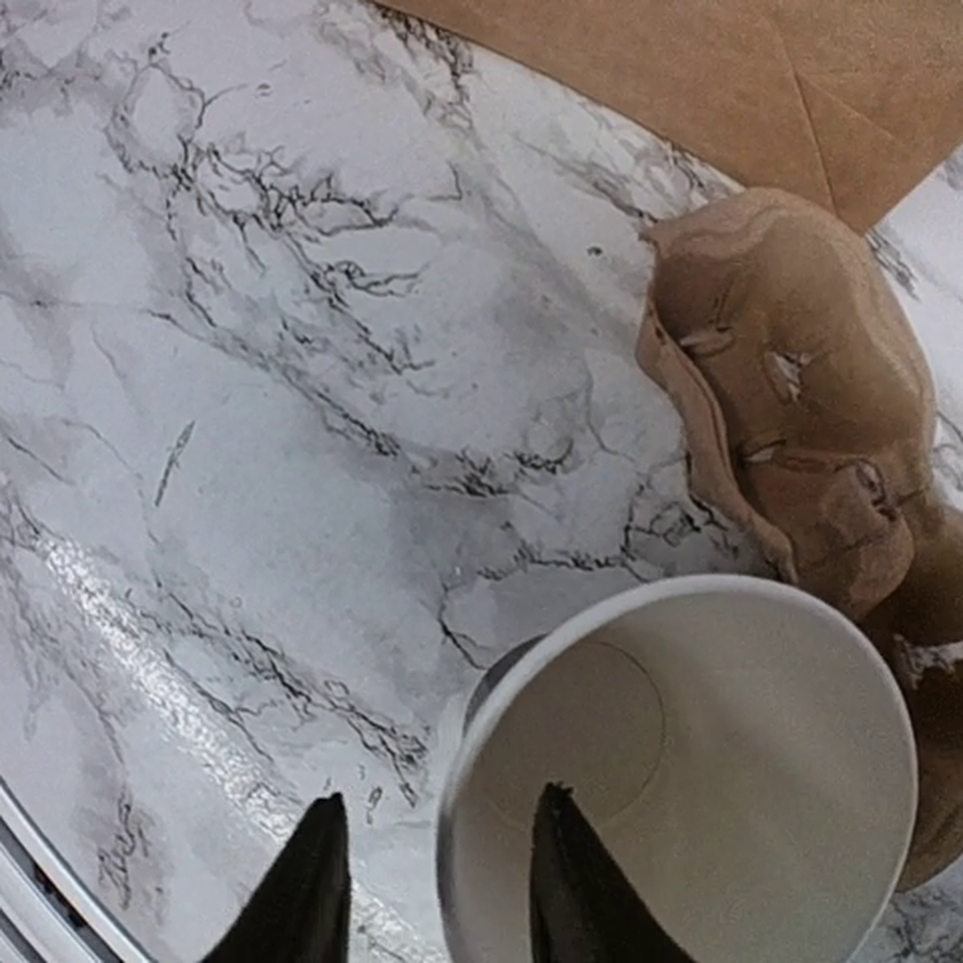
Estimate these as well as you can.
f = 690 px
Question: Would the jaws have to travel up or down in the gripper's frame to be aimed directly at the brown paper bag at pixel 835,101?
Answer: up

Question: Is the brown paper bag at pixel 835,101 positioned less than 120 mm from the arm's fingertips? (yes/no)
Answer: no

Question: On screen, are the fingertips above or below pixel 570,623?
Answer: below

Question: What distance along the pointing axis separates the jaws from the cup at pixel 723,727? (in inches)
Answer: approximately 1.7 in

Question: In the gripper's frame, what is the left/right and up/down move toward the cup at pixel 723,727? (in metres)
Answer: right 0.068 m and down 0.030 m

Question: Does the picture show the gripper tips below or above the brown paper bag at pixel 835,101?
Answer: below

